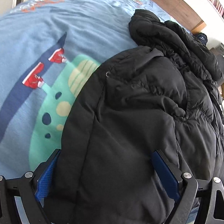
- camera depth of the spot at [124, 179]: 90mm
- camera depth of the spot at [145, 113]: 133mm
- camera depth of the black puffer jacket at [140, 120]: 126mm
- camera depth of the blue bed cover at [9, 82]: 108mm
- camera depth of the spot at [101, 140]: 108mm
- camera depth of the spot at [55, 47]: 174mm
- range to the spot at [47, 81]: 137mm
